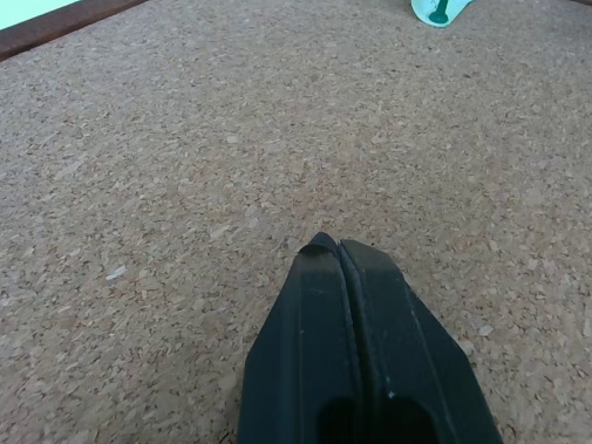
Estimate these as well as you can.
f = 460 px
Seen from the camera, of the green pushpin @ (440, 12) and pixel (545, 198) the further one is the green pushpin @ (440, 12).
Between pixel (79, 400) and pixel (76, 89), the nearer to the camera turns out to be pixel (79, 400).
From the viewpoint of this photo, pixel (195, 203) is 0.125 metres away.
Measured from the camera, pixel (551, 118) is 0.152 metres away.
Weighing pixel (545, 402) against pixel (334, 116) for camera distance, the nearer is pixel (545, 402).
